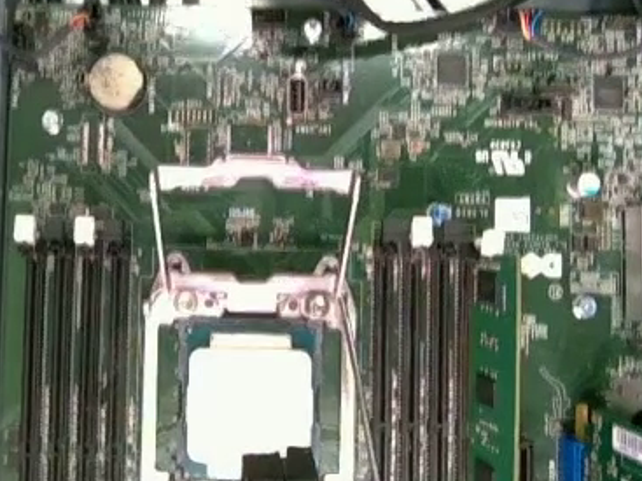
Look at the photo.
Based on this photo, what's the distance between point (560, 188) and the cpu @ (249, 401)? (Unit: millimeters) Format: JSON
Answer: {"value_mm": 136}
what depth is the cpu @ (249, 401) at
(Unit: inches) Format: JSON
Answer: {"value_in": 9.5}
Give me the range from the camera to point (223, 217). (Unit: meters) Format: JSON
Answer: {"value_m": 0.249}
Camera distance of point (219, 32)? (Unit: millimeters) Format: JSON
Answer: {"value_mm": 250}
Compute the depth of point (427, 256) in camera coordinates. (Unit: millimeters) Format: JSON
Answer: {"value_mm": 252}
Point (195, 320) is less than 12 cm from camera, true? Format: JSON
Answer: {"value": false}
